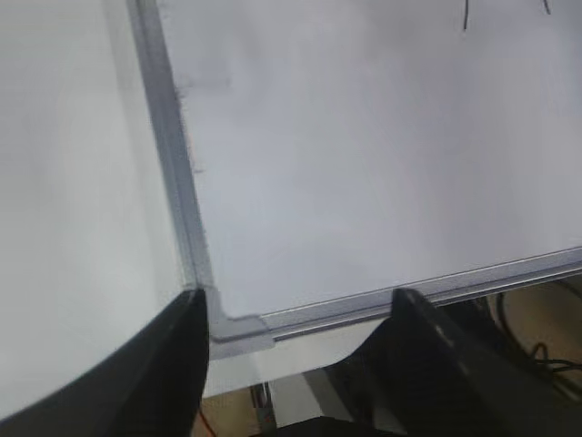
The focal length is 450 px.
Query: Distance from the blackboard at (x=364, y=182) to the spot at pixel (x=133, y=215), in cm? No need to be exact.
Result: Just about 15 cm.
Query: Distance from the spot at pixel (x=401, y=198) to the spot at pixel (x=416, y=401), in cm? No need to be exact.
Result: Just about 20 cm.
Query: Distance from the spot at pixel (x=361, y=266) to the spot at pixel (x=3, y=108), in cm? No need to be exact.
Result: Just about 23 cm.
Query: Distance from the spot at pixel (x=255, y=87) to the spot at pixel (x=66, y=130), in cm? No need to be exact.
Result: Just about 12 cm.
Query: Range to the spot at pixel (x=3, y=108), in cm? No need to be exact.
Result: Roughly 26 cm.
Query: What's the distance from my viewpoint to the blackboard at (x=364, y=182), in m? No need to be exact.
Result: The camera is 0.29 m from the blackboard at (x=364, y=182).
